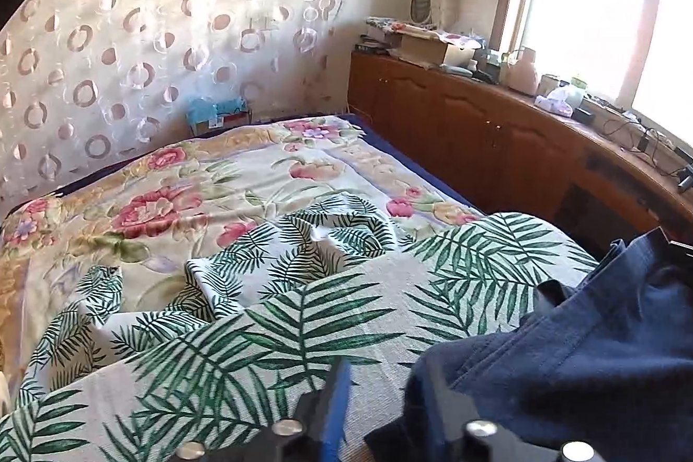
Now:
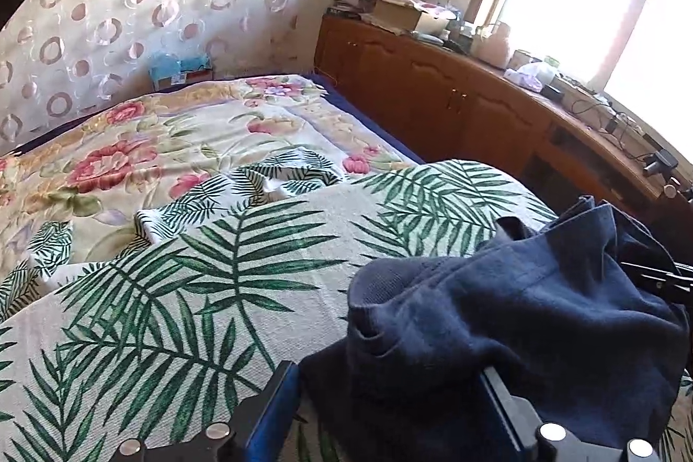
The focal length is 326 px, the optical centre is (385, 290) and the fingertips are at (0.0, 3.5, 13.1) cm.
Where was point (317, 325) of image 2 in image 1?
[380, 397]
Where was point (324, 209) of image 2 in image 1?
[379, 281]
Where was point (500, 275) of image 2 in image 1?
[540, 353]
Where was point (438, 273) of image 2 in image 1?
[487, 357]
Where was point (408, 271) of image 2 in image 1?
[460, 355]
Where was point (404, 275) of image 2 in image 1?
[457, 359]
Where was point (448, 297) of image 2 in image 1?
[497, 380]
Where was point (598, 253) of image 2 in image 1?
[634, 298]
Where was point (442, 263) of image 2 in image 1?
[490, 344]
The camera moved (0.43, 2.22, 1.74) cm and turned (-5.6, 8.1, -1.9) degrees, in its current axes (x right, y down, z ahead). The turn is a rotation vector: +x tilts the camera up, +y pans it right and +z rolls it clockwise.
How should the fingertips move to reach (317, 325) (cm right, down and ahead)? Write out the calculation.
Match in image 1: (380, 397)
Lens distortion: too large to triangulate
Depth by eye ≈ 14.5 cm
Right of the camera = (x - centre x) × depth / focal length = (317 - 385) × 14.5 / 326 = -3.0 cm
Down from the camera = (y - centre y) × depth / focal length = (325 - 290) × 14.5 / 326 = 1.6 cm
Offset = (right, down, depth) - fingertips = (-3.0, 1.6, 14.5) - (0.0, 3.5, 13.1) = (-3.0, -1.9, 1.4) cm
Between the fingers? no
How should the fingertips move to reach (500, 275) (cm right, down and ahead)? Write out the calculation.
Match in image 1: (540, 353)
Lens distortion: too large to triangulate
Depth by eye ≈ 13.2 cm
Right of the camera ≈ 4.9 cm
Down from the camera ≈ -0.6 cm
Offset = (right, down, depth) - fingertips = (4.9, -0.6, 13.2) - (0.0, 3.5, 13.1) = (4.9, -4.1, 0.1) cm
Between the fingers? no
